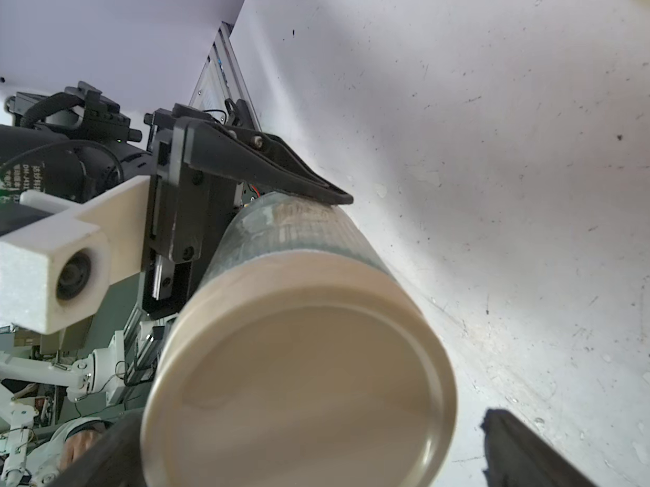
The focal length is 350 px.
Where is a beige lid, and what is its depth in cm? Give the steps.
Pixel: (301, 411)
Endpoints: (149, 399), (455, 403)
Apparent span = sqrt((455 - 149)^2 + (403 - 399)^2) = 306 px
Physical span ≈ 7.5 cm
Depth = focal length * physical span / apparent span = 350 * 7.5 / 306 = 8.6 cm
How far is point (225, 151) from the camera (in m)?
0.168
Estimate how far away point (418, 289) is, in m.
0.295
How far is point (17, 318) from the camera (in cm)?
12.3
